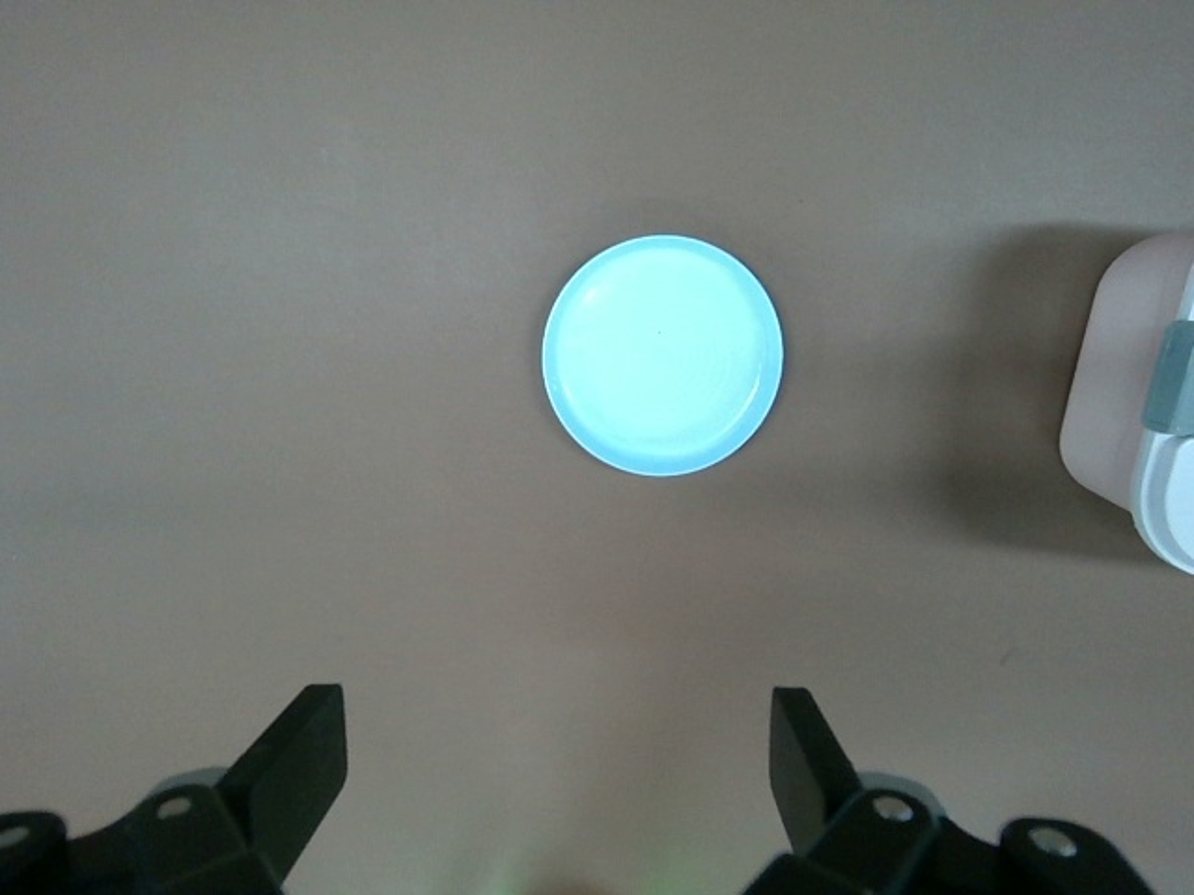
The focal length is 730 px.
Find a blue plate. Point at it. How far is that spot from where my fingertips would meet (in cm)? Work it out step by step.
Where the fingertips would meet: pixel (557, 728), depth ≈ 16.4 cm
Blue plate: pixel (661, 340), depth ≈ 57.0 cm
Forward = object depth - fingertip depth = 57.0 - 16.4 = 40.6 cm
Right of the fingertips ≈ 5.6 cm
Down from the fingertips ≈ -15.3 cm
Distance = √(forward² + right² + down²) = √(40.6² + 5.6² + (-15.3)²) = 43.7 cm
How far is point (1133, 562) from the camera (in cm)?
59.4
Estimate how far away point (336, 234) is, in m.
0.57
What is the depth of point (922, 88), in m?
0.53
